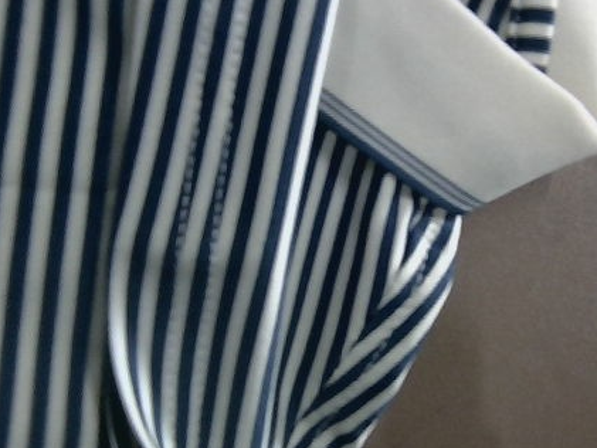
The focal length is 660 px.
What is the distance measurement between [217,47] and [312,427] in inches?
3.34

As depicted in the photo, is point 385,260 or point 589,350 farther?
point 589,350

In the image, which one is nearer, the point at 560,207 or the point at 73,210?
the point at 73,210

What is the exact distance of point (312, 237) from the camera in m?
0.147

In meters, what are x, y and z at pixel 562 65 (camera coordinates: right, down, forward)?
(0.063, -0.038, 0.152)

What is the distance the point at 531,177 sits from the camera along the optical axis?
0.498 ft

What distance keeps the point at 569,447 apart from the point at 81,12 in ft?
0.522

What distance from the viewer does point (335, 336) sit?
0.147m

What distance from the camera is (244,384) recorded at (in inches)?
5.42

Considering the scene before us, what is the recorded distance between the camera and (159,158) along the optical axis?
5.26 inches

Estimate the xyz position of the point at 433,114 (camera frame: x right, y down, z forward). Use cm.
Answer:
(3.0, -2.4, 14.4)

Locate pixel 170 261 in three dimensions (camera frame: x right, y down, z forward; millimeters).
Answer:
(-26, 8, 136)

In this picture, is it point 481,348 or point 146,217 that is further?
point 481,348

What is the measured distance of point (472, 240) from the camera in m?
0.162

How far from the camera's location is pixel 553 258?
169mm

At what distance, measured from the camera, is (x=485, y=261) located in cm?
16.3

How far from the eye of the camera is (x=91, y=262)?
0.443 ft

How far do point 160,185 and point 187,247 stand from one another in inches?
0.53

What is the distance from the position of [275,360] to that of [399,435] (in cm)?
4.1

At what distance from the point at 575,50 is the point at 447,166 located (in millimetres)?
44
